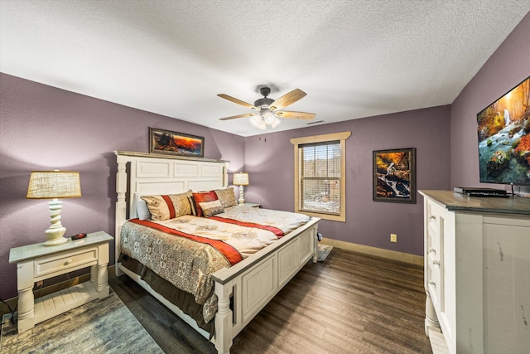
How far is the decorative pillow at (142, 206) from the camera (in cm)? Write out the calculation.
Opposite edges: (137, 193), (140, 219)
Actual span ≈ 37.4 cm
Span in pixels = √((140 - 137)² + (219 - 193)²) = 26 px
Focal length ≈ 190 px
Depth = focal length · actual span / span in pixels = 190 · 37.4 / 26 = 273.3 cm
